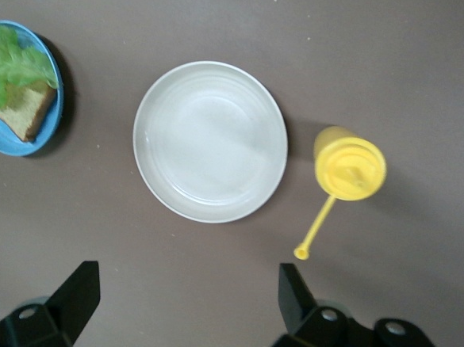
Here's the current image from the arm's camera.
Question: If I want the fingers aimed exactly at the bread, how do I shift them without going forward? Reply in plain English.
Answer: 0.271 m left and 0.092 m up in the gripper's own frame.

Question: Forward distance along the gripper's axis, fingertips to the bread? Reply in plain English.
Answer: Estimated 0.312 m.

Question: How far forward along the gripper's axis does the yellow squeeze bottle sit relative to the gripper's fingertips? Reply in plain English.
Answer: Roughly 0.050 m ahead of the tips.

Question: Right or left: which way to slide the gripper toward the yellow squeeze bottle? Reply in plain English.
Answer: Right, I think.

